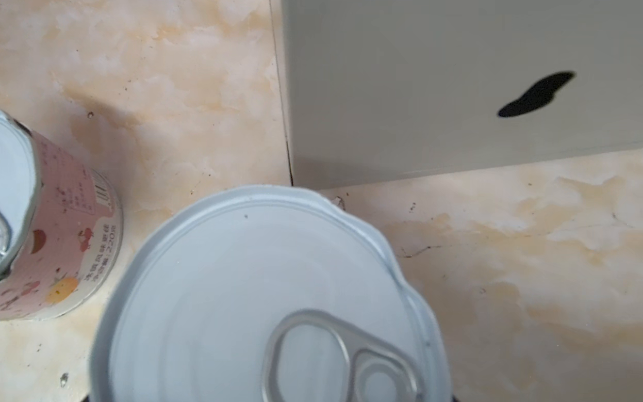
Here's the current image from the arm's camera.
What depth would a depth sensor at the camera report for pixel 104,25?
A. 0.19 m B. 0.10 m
A
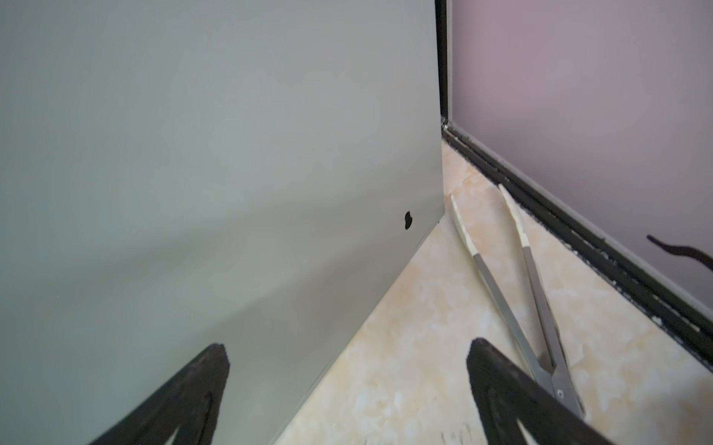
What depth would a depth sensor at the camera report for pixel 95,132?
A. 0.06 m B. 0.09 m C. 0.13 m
B
